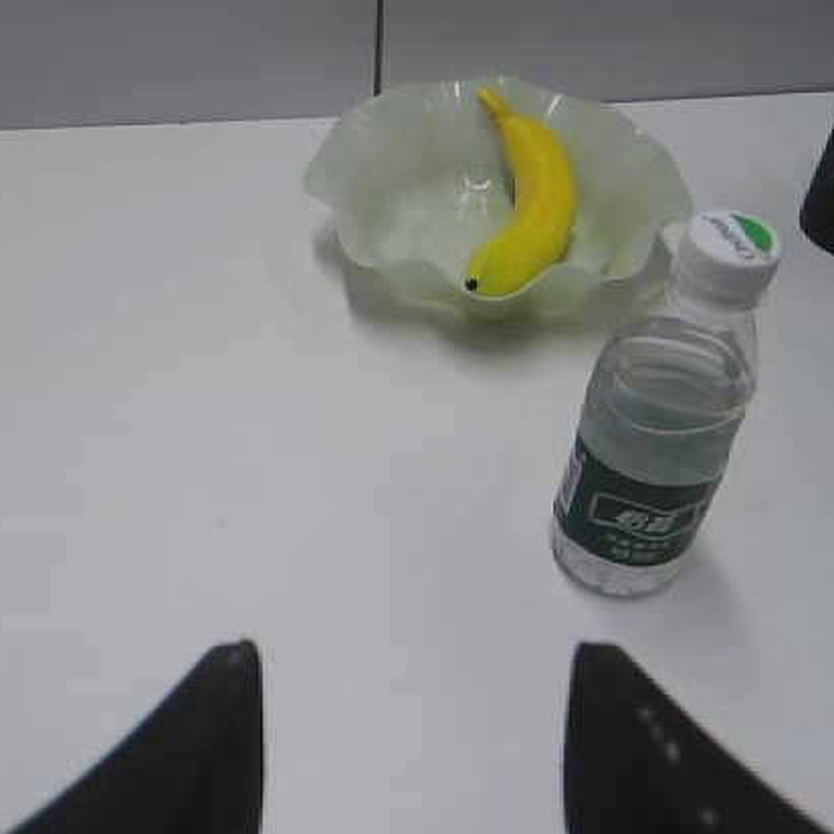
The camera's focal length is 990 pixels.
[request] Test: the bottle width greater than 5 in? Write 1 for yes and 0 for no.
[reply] 0
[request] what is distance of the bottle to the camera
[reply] 13.5 in
